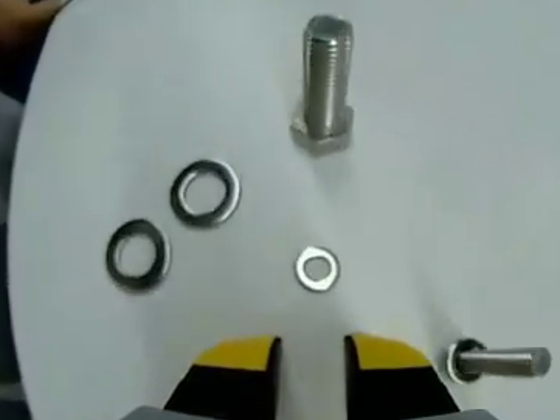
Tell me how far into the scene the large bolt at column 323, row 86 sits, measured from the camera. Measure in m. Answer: The depth is 0.127m.
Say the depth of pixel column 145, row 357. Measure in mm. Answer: It's about 130mm away.
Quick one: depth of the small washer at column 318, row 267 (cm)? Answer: It's roughly 14.1cm from the lens.
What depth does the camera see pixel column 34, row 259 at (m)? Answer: Approximately 0.152m.
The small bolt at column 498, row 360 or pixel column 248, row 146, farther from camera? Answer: Farther: pixel column 248, row 146
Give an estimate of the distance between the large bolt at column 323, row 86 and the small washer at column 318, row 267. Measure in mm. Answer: About 77mm apart.
